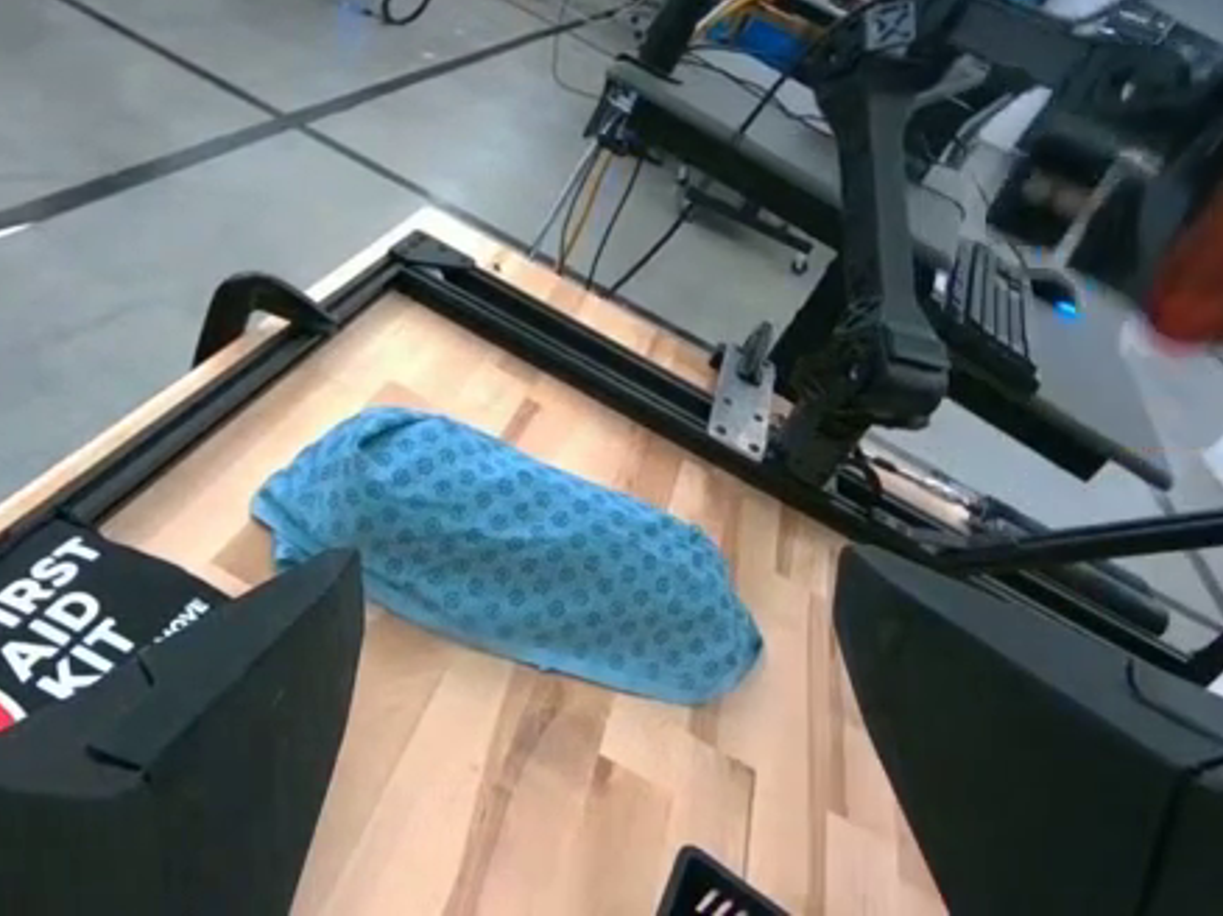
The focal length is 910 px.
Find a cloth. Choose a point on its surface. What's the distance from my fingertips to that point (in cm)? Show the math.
Where the fingertips would meet: at (608, 580), depth: about 11.0 cm
Cloth: at (526, 562), depth: about 47.8 cm
Ahead = object depth - fingertip depth = 47.8 - 11.0 = 36.8 cm
Right of the fingertips: about -0.9 cm
Down from the fingertips: about 5.5 cm
Straight-line distance = sqrt(ahead^2 + right^2 + down^2) = sqrt(36.8^2 + (-0.9)^2 + 5.5^2) = 37.2 cm
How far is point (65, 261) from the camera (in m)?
2.06
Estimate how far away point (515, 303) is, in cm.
77.7
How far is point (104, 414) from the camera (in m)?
1.74
